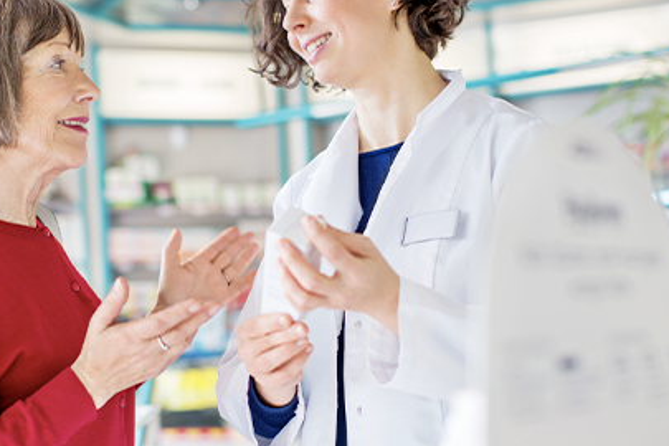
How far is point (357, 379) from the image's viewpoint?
1.40 meters

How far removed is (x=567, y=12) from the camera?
5.79 m

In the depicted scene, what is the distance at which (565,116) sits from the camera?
5.68m

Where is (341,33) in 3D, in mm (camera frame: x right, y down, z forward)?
(12, -366, 1576)

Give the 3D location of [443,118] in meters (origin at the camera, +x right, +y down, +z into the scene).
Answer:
(0.20, -0.19, 1.49)

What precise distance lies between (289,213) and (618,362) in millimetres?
512

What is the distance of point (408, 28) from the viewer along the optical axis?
5.51 feet

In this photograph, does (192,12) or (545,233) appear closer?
(545,233)

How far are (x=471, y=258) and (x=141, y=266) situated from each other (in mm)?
4483

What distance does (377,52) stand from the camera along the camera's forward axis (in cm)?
159

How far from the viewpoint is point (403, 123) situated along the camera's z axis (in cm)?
161

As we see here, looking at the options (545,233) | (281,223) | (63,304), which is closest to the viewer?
(545,233)

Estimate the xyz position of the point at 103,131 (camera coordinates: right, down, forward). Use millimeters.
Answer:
(-1609, -639, 5545)

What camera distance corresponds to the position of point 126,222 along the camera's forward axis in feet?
18.2

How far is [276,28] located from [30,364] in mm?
969

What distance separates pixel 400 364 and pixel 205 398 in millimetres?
3884

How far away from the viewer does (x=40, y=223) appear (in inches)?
60.6

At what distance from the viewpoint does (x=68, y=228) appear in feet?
17.1

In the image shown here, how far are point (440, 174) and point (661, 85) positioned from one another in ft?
10.8

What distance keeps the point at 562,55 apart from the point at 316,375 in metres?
4.79

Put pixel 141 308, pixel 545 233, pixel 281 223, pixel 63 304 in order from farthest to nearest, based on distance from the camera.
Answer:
1. pixel 141 308
2. pixel 63 304
3. pixel 281 223
4. pixel 545 233

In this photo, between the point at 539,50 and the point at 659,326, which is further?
the point at 539,50

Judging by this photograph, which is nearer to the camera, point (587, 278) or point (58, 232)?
point (587, 278)
